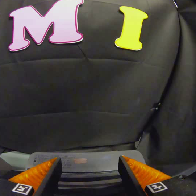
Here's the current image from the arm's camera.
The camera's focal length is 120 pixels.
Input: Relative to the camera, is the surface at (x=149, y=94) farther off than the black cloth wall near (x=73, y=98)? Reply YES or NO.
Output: YES
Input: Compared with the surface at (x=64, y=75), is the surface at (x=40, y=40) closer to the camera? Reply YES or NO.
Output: YES
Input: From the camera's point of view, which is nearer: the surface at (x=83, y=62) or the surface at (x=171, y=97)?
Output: surface at (x=83, y=62)
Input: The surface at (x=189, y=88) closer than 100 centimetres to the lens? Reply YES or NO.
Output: YES
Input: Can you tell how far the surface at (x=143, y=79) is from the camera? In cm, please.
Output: 67.1
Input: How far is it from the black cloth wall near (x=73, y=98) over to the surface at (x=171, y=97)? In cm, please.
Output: 63.3
